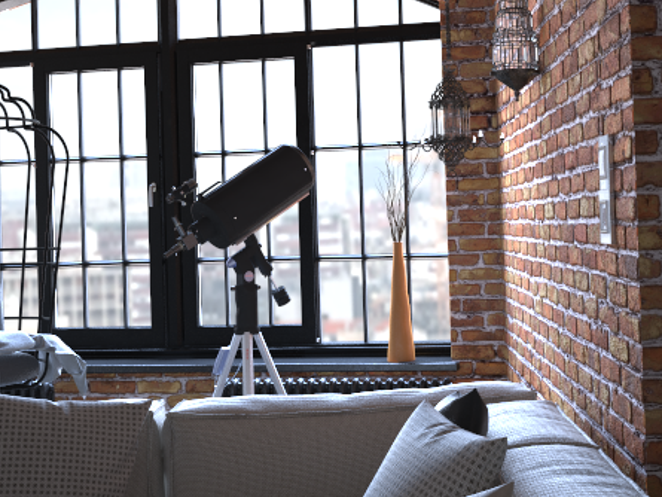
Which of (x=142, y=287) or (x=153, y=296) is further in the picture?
(x=142, y=287)

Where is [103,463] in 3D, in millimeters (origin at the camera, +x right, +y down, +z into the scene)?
(-574, 546, 3472)

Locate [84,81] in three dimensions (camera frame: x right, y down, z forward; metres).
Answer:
(-8.06, -5.52, 44.18)

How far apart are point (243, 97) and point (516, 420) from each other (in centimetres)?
4174

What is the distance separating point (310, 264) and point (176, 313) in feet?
2.37

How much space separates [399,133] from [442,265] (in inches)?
184

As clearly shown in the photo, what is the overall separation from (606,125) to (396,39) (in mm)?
3153

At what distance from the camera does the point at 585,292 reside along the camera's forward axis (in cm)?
350

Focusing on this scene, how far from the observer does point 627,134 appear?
9.33 ft

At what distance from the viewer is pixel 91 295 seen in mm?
44330

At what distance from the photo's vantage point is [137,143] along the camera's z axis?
44.4 meters

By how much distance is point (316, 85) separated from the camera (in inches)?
1747

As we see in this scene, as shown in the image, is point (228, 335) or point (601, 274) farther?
point (228, 335)

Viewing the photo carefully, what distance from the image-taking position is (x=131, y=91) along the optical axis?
145ft

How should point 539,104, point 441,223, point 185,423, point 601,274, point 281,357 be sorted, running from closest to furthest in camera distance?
point 601,274 < point 185,423 < point 539,104 < point 281,357 < point 441,223

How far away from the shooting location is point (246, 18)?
4440 cm

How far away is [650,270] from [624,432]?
44 cm

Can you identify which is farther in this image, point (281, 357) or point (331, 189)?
point (331, 189)

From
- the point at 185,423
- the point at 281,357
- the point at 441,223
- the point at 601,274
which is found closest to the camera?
the point at 601,274

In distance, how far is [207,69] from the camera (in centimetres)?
4444

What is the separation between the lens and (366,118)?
44.3 meters

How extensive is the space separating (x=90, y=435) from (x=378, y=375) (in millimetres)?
2573

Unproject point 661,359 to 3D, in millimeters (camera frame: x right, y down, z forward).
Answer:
(702, 237, 2769)
